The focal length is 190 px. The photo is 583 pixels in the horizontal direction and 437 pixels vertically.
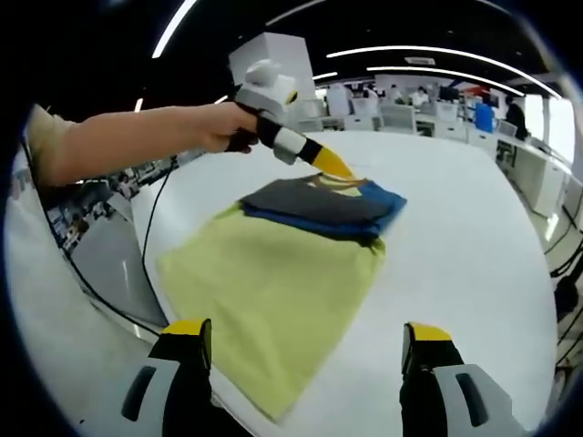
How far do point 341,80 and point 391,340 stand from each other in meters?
6.893

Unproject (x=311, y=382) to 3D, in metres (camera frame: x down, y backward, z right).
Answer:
(0.128, -0.130, 0.008)

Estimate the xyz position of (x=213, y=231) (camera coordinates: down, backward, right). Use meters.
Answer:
(-0.005, -0.370, -0.181)

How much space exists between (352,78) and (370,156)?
6.330 meters

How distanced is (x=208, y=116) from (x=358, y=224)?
24.4cm

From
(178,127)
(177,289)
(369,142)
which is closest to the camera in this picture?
(178,127)

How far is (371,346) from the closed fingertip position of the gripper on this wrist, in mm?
73

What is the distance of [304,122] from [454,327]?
311.3 cm

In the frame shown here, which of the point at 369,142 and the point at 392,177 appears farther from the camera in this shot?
the point at 369,142

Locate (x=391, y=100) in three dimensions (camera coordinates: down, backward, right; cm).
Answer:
(-417.5, -449.4, 280.3)

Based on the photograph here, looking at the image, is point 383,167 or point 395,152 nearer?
point 383,167

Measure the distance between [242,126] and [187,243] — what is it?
10.97 inches

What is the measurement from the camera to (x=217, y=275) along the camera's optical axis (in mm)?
266

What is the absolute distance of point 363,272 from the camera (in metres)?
0.218

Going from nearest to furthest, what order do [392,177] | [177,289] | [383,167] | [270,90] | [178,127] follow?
[178,127], [270,90], [177,289], [392,177], [383,167]

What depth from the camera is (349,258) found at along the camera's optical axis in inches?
9.51

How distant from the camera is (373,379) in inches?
4.75

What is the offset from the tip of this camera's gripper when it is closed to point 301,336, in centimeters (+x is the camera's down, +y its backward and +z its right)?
(4.5, -4.2, -1.1)

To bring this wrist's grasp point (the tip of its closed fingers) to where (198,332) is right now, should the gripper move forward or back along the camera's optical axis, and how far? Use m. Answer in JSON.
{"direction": "back", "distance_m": 0.049}

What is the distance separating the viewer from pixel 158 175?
13.652ft

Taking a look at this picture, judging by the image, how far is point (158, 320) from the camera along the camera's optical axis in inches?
8.77

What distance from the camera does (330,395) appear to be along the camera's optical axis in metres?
0.117

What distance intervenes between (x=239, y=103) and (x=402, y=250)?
0.927 ft

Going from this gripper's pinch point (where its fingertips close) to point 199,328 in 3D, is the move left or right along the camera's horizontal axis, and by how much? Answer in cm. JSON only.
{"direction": "left", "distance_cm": 6.4}

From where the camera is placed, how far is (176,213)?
525 mm

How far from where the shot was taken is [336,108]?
215.9 centimetres
